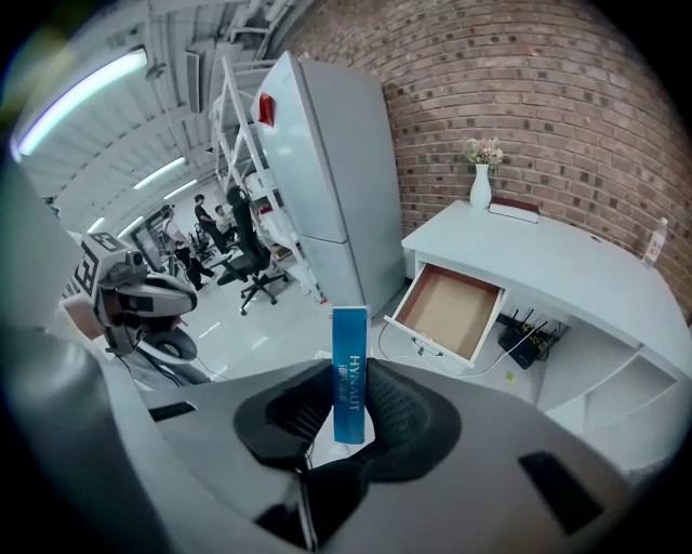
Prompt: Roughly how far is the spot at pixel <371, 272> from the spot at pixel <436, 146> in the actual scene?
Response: It comes to 0.893 metres.

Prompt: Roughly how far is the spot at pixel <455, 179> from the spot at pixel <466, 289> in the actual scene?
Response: It comes to 0.679 metres.

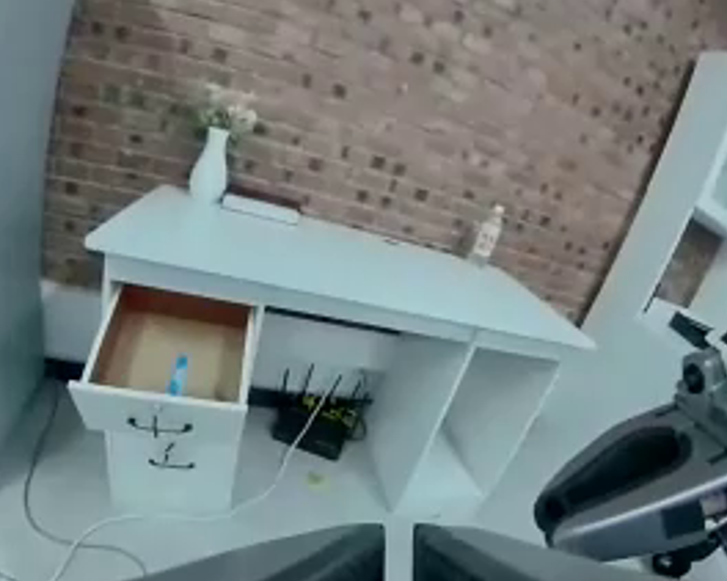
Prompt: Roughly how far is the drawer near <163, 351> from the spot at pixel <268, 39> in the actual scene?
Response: It comes to 1.004 metres.

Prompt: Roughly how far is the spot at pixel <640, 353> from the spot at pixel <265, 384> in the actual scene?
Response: It comes to 1.674 metres.

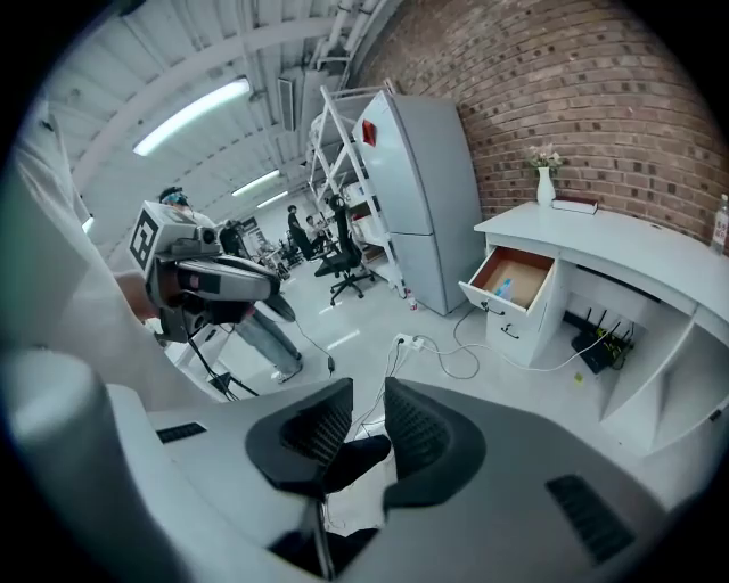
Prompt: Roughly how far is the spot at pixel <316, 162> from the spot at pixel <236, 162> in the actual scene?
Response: It comes to 2.247 metres.

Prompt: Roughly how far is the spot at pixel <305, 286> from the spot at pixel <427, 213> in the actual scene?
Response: It comes to 2.944 metres.

